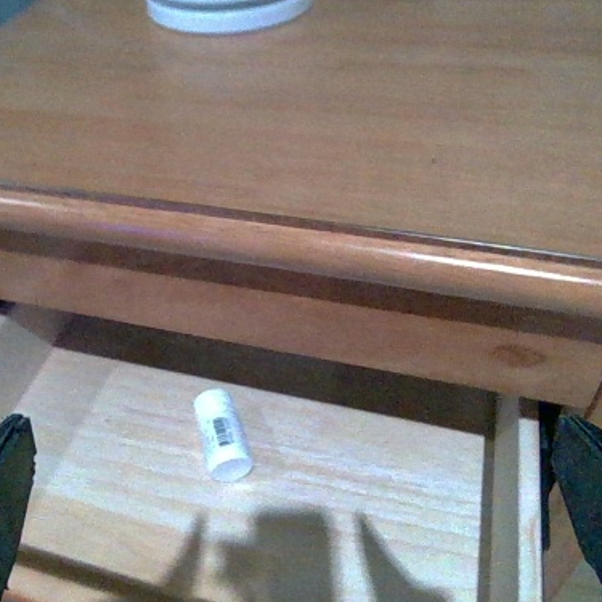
1. What move do the gripper fingers need, in their own frame, to reach the drawer at (398, 482), in centimeters?
9.3 cm right, 23.6 cm down and 21.7 cm forward
2. Still short of the bottle at (223, 432) after the jaws advance 10 cm straight ahead?
Yes
3. distance left right from fingers to the bottle at (223, 432), in centimeters?
1.8 cm left
